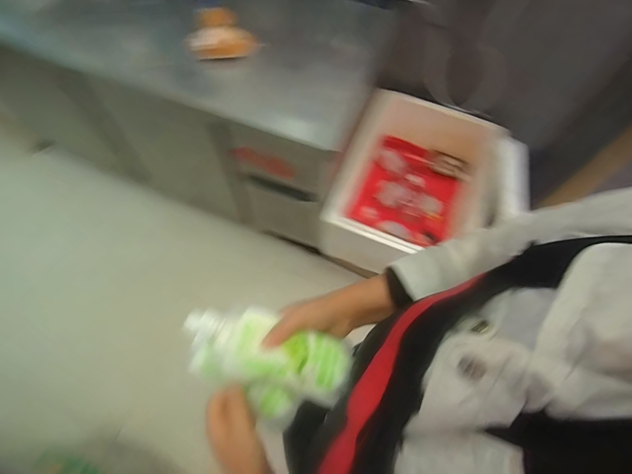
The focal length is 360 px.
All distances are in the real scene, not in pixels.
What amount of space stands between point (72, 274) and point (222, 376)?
2.023 m

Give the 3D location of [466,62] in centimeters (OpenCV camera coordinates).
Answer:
(52.1, -60.5, 124.7)

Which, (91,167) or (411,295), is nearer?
(411,295)

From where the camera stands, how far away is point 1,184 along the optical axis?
1.900 metres

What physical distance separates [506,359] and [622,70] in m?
1.465

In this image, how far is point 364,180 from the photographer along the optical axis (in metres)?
1.476

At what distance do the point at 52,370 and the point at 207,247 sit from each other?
100.2 centimetres

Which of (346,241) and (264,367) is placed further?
(346,241)

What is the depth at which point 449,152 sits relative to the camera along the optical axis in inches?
60.83

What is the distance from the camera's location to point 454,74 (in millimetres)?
1288

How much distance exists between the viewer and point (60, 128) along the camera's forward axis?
1.725 m

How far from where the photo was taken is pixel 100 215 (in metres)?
2.076

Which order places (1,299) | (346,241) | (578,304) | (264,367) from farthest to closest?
(1,299), (346,241), (264,367), (578,304)

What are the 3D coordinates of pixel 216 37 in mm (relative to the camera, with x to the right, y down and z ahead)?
(-266, -532, 962)

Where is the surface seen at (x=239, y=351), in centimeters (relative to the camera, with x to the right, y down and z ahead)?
(-8.8, 13.2, 41.5)

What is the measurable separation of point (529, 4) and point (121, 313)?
2.331 meters

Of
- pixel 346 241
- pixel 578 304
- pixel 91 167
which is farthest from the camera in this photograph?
pixel 91 167

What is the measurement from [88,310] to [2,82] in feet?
3.861

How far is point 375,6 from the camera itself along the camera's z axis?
1.182 metres

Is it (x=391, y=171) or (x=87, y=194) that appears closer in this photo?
(x=391, y=171)

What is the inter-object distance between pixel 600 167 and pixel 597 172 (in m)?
0.021

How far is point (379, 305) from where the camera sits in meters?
0.454

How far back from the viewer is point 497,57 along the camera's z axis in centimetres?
124.0
